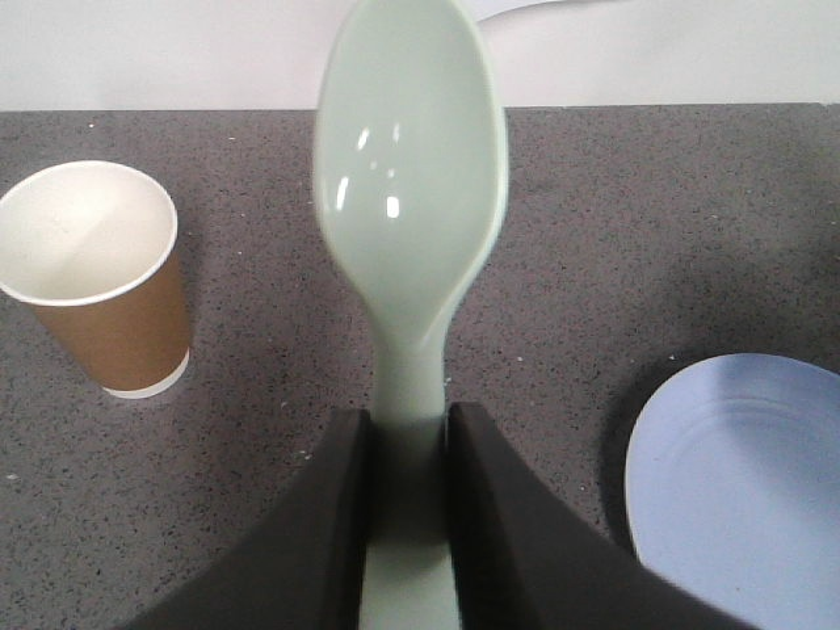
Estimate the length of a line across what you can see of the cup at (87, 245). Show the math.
Real span ~ 13.5 cm
Endpoints: (77, 161), (106, 392)
Span in the image = sqrt((106 - 77)**2 + (392 - 161)**2) = 233 px
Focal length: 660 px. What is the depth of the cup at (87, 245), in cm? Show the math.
Depth = focal length * real span / span in the image = 660 * 13.5 / 233 = 38.2 cm
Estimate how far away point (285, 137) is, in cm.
55.1
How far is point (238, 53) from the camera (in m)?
0.538
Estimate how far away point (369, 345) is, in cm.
44.5
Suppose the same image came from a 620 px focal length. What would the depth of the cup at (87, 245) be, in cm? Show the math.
Depth = focal length * real span / span in the image = 620 * 13.5 / 233 = 35.9 cm
